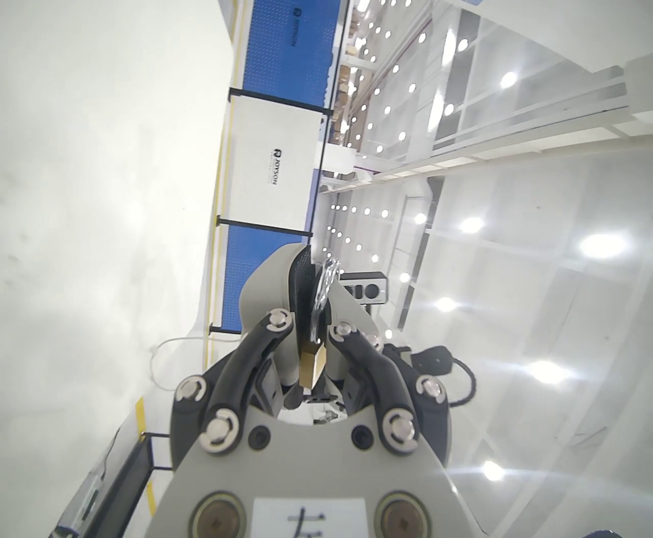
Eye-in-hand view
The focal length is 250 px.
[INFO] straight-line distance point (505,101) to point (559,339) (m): 6.45
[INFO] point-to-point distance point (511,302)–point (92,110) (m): 7.95
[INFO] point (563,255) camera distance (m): 5.14
